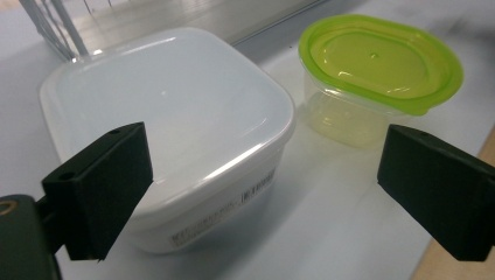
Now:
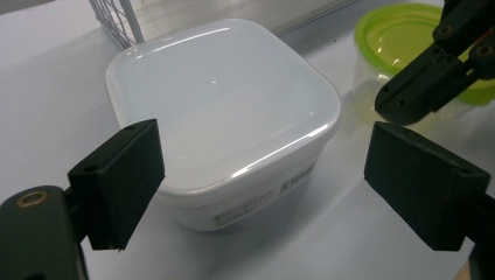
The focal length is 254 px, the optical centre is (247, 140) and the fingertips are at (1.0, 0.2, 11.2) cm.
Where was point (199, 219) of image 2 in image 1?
[155, 241]
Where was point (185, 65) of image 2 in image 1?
[132, 77]
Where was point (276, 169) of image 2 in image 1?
[236, 176]
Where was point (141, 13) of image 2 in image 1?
[89, 25]
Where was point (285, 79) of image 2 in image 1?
[238, 87]
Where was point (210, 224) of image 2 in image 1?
[169, 245]
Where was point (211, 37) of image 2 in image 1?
[160, 48]
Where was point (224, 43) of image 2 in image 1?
[174, 53]
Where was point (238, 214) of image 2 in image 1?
[198, 230]
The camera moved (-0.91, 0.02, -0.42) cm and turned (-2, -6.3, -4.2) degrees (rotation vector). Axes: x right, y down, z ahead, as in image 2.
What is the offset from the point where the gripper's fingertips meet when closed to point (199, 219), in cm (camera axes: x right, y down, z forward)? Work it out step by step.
In image 1: (155, 241)
Lens distortion: small
Without the rotation = (155, 241) rotated by (2, 6.3, 4.2) degrees = (180, 222)
Parallax in x = 180 - 199 = -19 px
Pixels from centre = 180 - 247 = -67 px
Depth = (focal length × move right - pixels from centre × move ahead) / parallax = (254 × (-0.91) - (-67) × (-0.42)) / (-19) = (-231.14 - 28.14) / (-19) = -259.28 / (-19) = 13.6 cm
Right of the camera = (x - centre x) × depth / focal length = (199 - 247) × 13.6 / 254 = -2.6 cm
Down from the camera = (y - centre y) × depth / focal length = (219 - 140) × 13.6 / 254 = 4.2 cm
Offset = (right, down, depth) - fingertips = (-2.6, 4.2, 13.6) - (1.0, 0.2, 11.2) = (-3.6, 4.0, 2.4) cm
Between the fingers? no
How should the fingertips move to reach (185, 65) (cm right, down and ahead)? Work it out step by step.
In image 1: (132, 77)
Lens distortion: small
Without the rotation = (132, 77) rotated by (2, 6.3, 4.2) degrees = (168, 63)
Parallax in x = 168 - 185 = -17 px
Pixels from centre = 168 - 247 = -79 px
Depth = (focal length × move right - pixels from centre × move ahead) / parallax = (254 × (-0.91) - (-79) × (-0.42)) / (-17) = (-231.14 - 33.18) / (-17) = -264.32 / (-17) = 15.5 cm
Right of the camera = (x - centre x) × depth / focal length = (185 - 247) × 15.5 / 254 = -3.8 cm
Down from the camera = (y - centre y) × depth / focal length = (65 - 140) × 15.5 / 254 = -4.6 cm
Offset = (right, down, depth) - fingertips = (-3.8, -4.6, 15.5) - (1.0, 0.2, 11.2) = (-4.8, -4.8, 4.3) cm
Between the fingers? no
